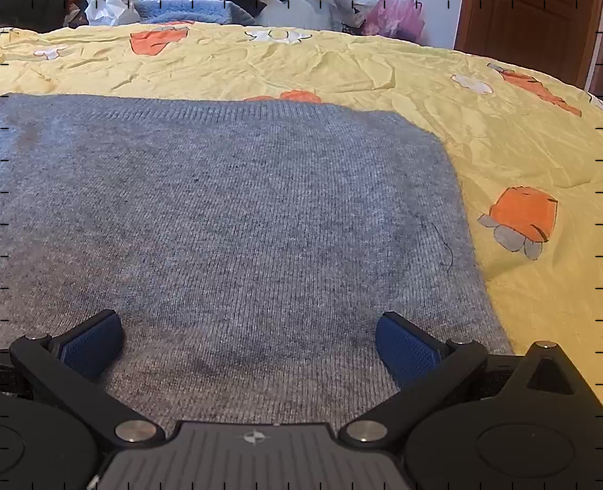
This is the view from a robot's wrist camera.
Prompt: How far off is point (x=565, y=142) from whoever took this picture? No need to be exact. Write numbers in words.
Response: thirty-four centimetres

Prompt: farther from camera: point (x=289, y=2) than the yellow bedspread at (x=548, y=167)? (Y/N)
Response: Y

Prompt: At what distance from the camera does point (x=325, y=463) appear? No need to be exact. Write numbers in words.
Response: five centimetres

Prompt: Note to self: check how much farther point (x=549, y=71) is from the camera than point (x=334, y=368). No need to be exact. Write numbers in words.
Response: one hundred seventy centimetres

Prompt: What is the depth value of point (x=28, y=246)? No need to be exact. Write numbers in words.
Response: sixteen centimetres

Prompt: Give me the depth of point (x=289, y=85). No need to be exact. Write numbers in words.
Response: thirty-seven centimetres

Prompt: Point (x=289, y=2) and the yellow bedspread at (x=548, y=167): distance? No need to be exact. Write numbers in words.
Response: one hundred sixty-two centimetres

